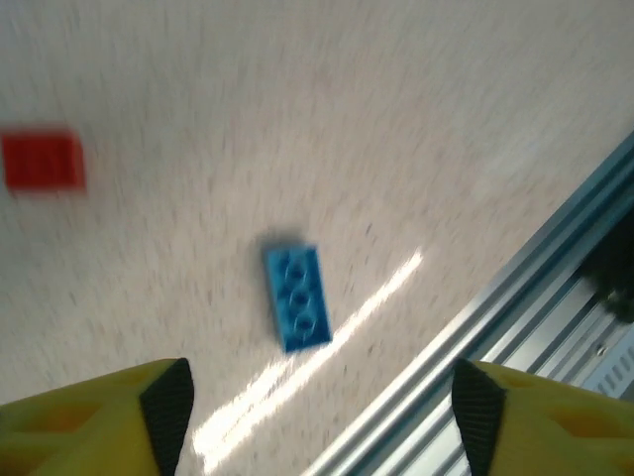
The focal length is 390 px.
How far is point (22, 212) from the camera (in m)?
0.215
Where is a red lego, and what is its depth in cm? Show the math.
Location: (42, 160)
Edge pixels: (43, 128), (43, 191)
Size in the image = 191 - 128 = 63 px
Physical size: about 3.3 cm
Depth = focal length * physical size / size in the image = 390 * 3.3 / 63 = 20.4 cm
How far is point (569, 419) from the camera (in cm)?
6.9
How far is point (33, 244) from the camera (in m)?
0.217
